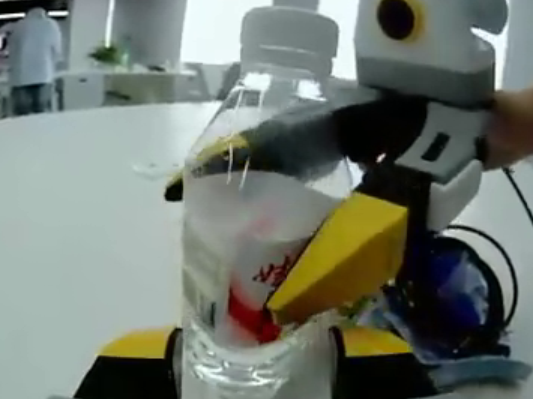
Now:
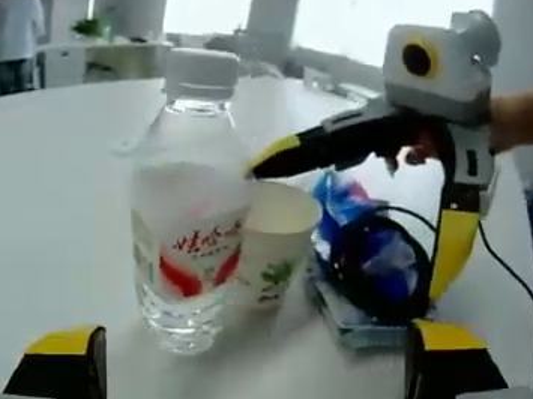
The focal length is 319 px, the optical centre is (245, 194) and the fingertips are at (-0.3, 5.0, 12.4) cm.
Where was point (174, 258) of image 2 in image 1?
[250, 292]
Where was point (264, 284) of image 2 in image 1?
[337, 318]
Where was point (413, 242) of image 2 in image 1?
[482, 264]
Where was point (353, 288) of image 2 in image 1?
[426, 317]
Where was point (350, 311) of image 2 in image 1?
[425, 344]
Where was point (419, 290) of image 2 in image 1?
[491, 318]
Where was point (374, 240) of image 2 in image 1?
[441, 263]
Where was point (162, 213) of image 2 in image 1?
[230, 230]
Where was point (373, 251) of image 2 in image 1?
[443, 275]
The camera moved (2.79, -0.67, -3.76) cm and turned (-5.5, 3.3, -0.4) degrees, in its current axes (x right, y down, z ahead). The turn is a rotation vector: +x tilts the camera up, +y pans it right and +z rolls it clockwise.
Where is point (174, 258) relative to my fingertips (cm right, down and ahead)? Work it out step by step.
Same point in image 1: (250, 292)
Lens distortion: small
With the camera's turn undone = (250, 292) rotated by (5.5, -3.3, 0.4) degrees = (231, 259)
Shift in x = 231 - 174 = 57 px
Pixels from centre = 231 - 245 = -14 px
Depth = (focal length * move right - pixels from centre * move ahead) / shift = (319 * 2.79 - (-14) * (-3.76)) / 57 = (890.01 - 52.64) / 57 = 837.37 / 57 = 14.7 cm
Right of the camera = (x - centre x) * depth / focal length = (174 - 245) * 14.7 / 319 = -3.3 cm
Down from the camera = (y - centre y) * depth / focal length = (258 - 194) * 14.7 / 319 = 2.9 cm
Offset = (right, down, depth) - fingertips = (-3.3, 2.9, 14.7) - (-0.3, 5.0, 12.4) = (-3.0, -2.1, 2.3) cm
Is that point where the fingertips would close? no
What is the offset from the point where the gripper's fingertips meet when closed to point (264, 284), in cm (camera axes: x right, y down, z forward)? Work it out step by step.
Same point in image 1: (337, 318)
Lens distortion: too large to triangulate
Estimated depth ≈ 20.7 cm
Right of the camera ≈ 1.3 cm
Down from the camera ≈ 6.0 cm
Offset = (right, down, depth) - fingertips = (1.3, 6.0, 20.7) - (-0.3, 5.0, 12.4) = (1.6, 1.0, 8.3) cm
Is that point where the fingertips would close? no
